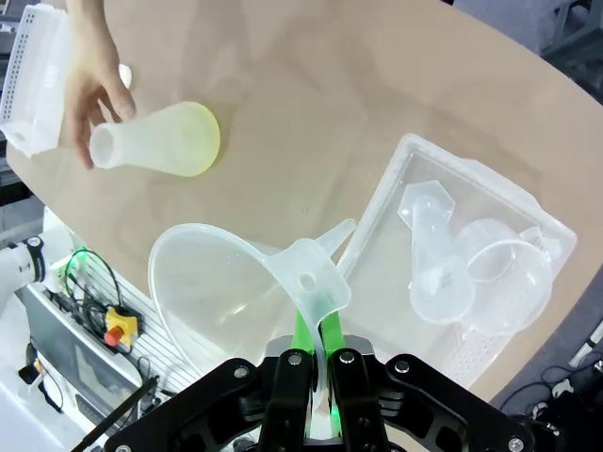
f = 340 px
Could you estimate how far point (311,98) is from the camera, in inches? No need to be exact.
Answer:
16 inches
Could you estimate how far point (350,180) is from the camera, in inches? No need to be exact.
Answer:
16 inches
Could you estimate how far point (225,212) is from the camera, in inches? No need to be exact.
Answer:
18 inches
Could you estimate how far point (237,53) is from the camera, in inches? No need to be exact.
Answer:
16 inches
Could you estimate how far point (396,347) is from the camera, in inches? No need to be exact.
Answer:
17 inches
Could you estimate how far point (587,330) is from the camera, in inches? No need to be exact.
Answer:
44 inches
